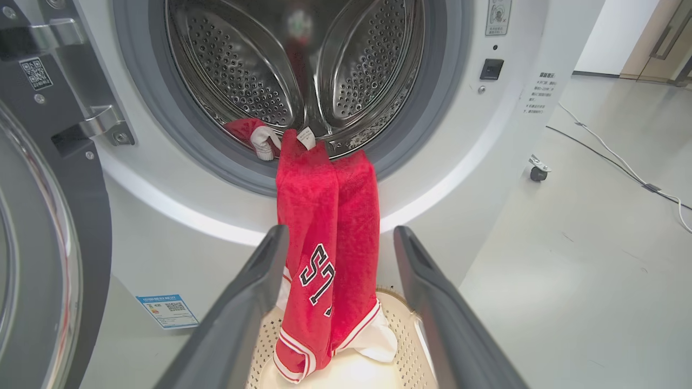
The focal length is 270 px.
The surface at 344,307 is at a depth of 402mm.
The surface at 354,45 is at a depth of 537mm.
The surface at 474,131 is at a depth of 320mm.
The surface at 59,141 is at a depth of 201mm.
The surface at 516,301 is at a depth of 589mm.
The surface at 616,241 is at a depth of 761mm.
